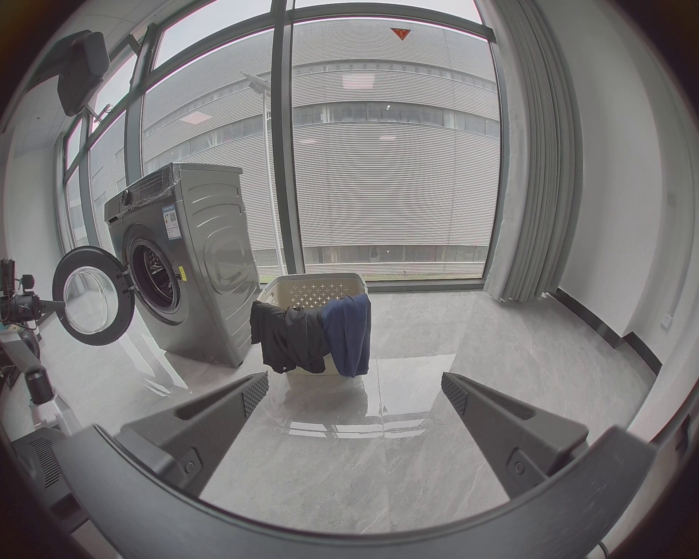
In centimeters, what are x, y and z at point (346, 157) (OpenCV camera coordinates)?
(-2.0, -74.4, 103.6)

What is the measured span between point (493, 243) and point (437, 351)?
1.004 m

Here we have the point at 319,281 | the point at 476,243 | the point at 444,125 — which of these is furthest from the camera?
the point at 476,243

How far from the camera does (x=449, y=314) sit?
1064mm

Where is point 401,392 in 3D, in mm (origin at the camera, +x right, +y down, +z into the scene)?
(193, 429, 631)

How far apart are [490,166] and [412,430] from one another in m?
1.583

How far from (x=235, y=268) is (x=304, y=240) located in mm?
603

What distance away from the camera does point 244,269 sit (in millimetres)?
810

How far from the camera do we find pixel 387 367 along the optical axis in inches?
29.52

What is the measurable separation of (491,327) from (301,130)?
1.629m

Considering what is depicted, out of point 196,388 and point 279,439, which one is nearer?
point 279,439

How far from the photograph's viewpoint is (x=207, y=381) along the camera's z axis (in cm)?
64.4

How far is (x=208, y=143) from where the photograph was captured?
94.6 cm

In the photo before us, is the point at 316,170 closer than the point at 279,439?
No

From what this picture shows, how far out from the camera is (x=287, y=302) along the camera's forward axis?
0.812 metres

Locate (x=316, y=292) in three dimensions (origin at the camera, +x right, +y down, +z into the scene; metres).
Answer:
(-0.145, 0.058, 0.815)

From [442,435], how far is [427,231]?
1.164 m

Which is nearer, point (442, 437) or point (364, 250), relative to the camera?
point (442, 437)

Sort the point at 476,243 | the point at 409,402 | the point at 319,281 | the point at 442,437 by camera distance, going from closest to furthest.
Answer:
the point at 442,437, the point at 409,402, the point at 319,281, the point at 476,243

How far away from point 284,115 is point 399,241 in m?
1.073

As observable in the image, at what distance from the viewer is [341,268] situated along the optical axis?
1356 millimetres

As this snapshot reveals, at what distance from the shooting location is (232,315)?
0.710 metres

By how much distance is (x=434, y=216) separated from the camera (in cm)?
118.4
